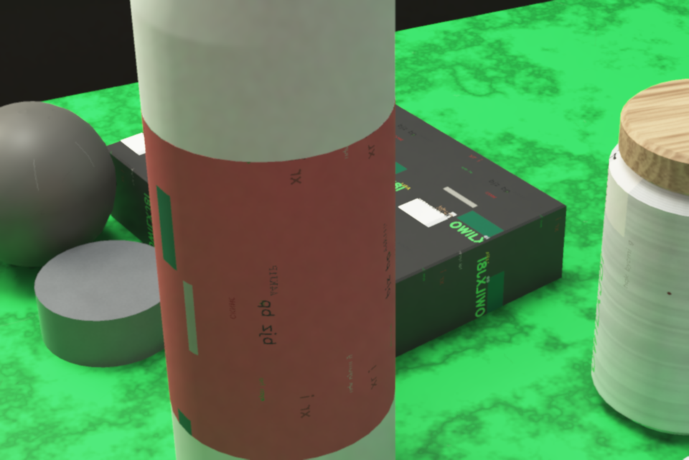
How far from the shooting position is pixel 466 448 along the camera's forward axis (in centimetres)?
56.2

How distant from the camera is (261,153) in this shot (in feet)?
1.431

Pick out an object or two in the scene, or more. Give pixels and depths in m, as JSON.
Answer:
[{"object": "cylinder", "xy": [101, 304], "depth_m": 0.602}]

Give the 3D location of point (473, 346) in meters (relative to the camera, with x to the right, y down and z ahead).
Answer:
(0.050, 0.045, 0.613)

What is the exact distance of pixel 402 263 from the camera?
59.7cm

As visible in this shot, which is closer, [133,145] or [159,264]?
[159,264]

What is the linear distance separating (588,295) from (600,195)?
0.259 feet

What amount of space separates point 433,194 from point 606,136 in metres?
0.145

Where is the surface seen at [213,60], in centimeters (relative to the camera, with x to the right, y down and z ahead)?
(-3.5, -4.6, 42.3)

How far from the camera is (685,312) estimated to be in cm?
53.0

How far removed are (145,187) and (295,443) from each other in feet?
0.640

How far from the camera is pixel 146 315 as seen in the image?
0.600 metres

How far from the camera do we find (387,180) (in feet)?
1.537

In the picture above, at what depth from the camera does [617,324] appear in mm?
552

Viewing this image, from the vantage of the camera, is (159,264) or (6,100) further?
(6,100)

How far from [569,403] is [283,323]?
6.19 inches

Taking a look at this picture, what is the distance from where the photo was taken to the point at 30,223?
0.625m

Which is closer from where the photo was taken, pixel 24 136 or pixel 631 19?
pixel 24 136
